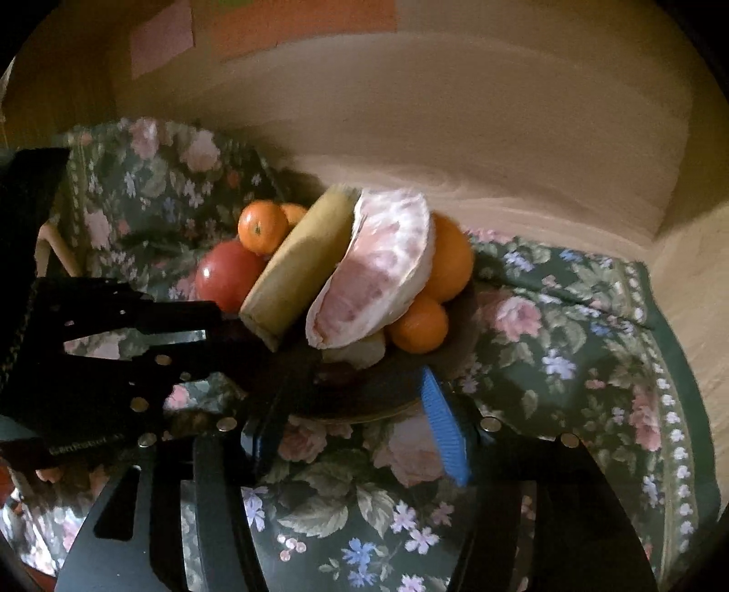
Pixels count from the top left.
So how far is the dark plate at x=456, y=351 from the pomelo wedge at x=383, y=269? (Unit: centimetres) About 6.7 cm
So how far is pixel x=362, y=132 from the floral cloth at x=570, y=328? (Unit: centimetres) About 25.7 cm
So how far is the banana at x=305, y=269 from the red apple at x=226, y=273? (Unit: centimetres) About 5.2 cm
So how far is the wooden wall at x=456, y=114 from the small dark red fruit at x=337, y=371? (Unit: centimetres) About 23.2 cm
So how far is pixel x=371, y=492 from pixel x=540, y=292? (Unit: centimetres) About 20.5 cm
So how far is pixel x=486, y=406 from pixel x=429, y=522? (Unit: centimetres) About 7.6 cm
